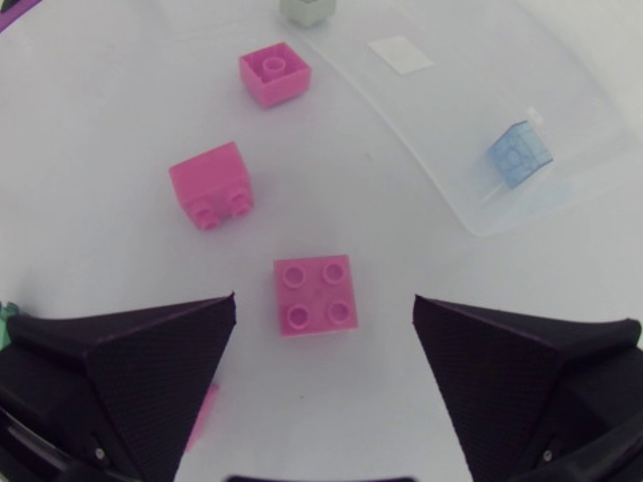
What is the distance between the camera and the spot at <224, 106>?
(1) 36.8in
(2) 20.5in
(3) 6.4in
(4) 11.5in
(3)
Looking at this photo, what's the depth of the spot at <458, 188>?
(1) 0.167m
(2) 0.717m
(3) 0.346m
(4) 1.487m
(1)
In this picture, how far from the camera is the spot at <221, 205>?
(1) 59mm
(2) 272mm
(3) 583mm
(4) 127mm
(4)
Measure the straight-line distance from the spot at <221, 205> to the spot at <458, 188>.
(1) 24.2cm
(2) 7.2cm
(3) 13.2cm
(3)
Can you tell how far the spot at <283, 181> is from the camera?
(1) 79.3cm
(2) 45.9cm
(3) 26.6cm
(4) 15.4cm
(4)
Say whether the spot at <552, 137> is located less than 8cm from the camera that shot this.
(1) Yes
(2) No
(2)
